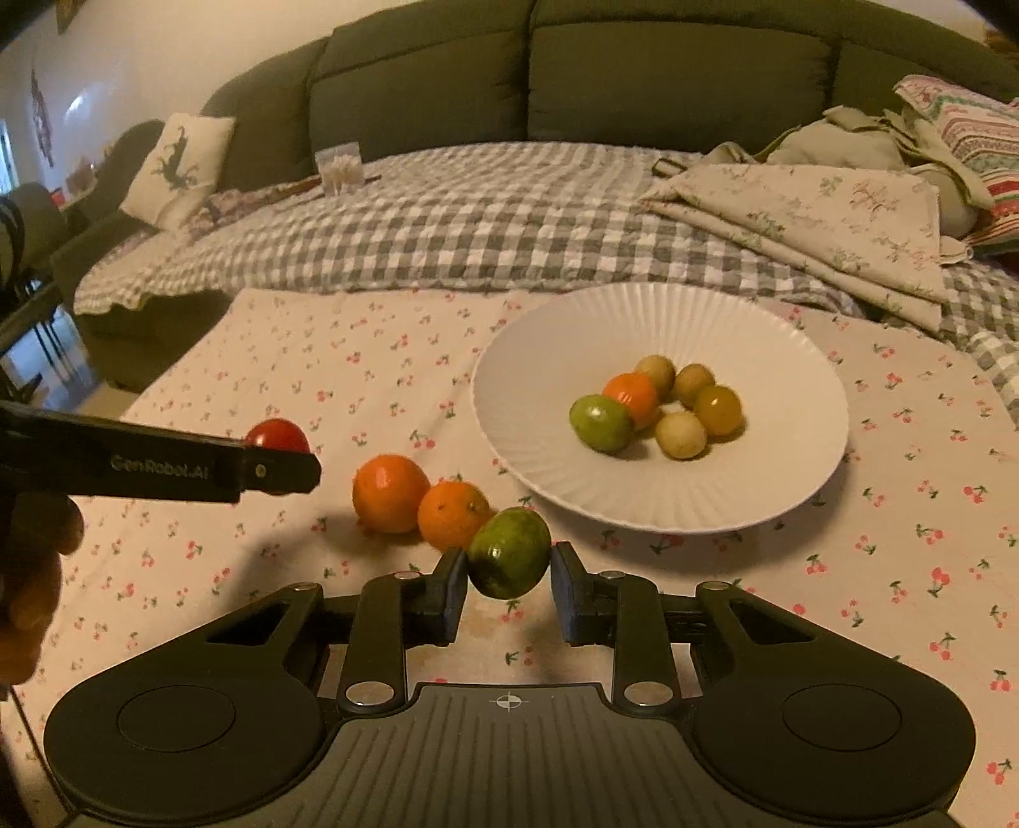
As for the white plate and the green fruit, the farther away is the white plate.
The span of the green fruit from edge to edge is 3 cm.
